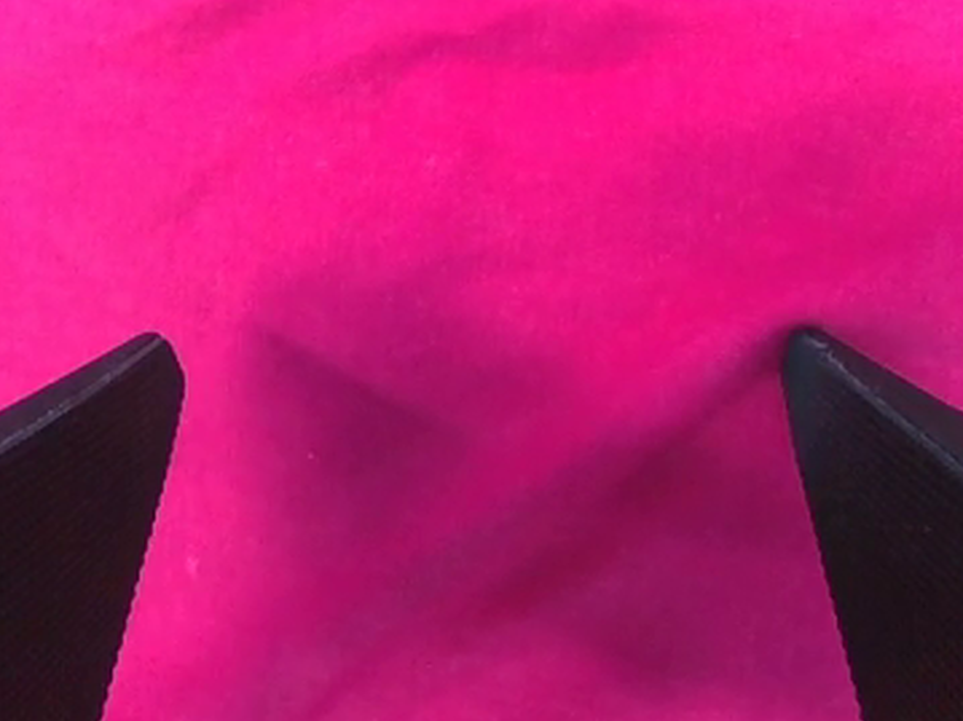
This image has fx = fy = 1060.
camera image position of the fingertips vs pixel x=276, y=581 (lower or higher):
higher
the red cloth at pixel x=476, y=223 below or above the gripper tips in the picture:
above
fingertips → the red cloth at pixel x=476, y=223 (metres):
0.021
